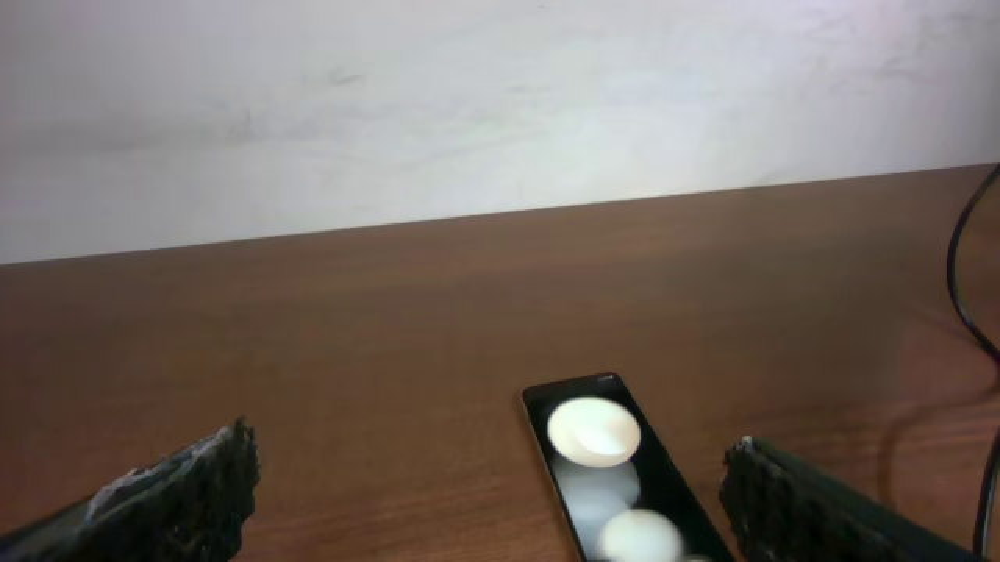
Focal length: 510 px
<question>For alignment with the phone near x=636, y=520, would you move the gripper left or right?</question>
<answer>Right.</answer>
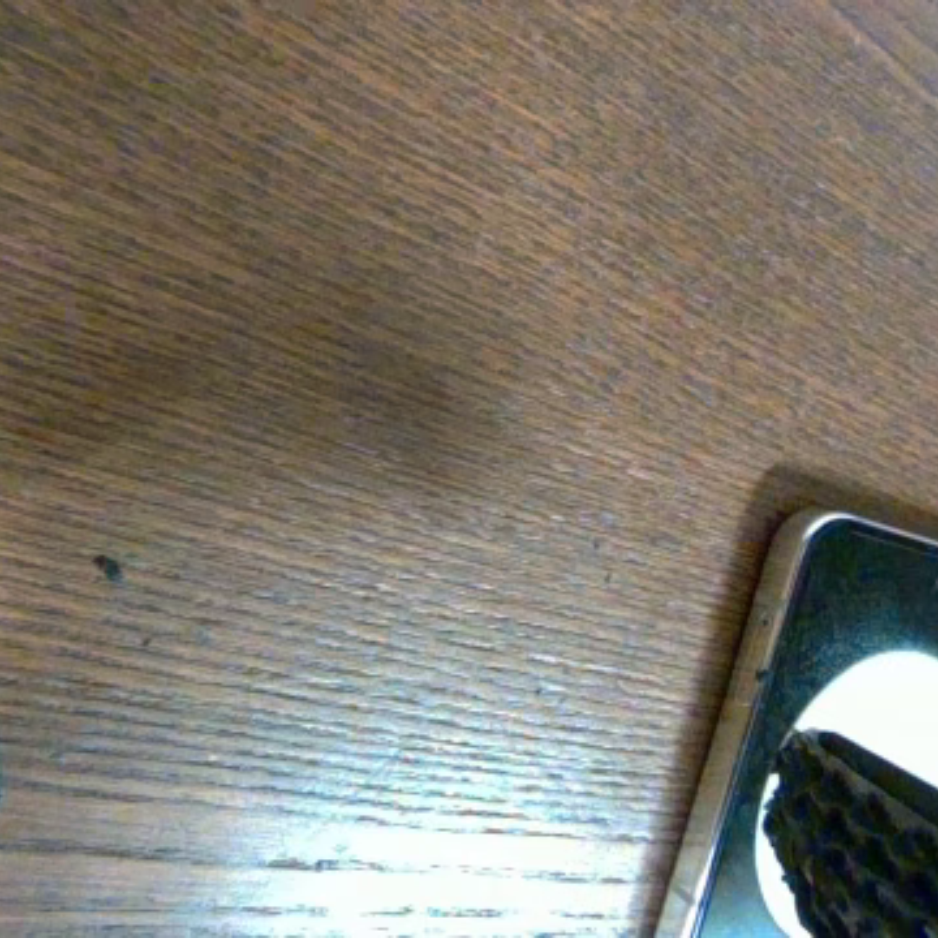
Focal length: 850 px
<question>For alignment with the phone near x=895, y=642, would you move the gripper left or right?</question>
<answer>Right.</answer>
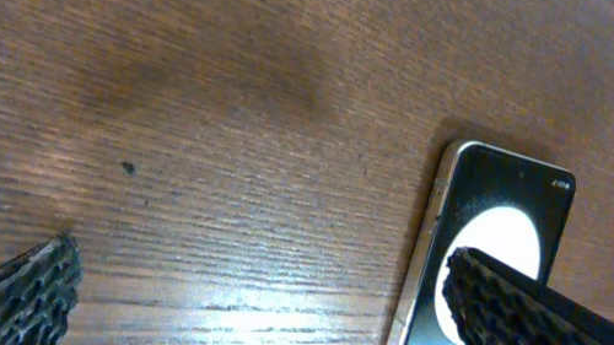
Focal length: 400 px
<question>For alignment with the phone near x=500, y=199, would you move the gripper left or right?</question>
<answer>Right.</answer>
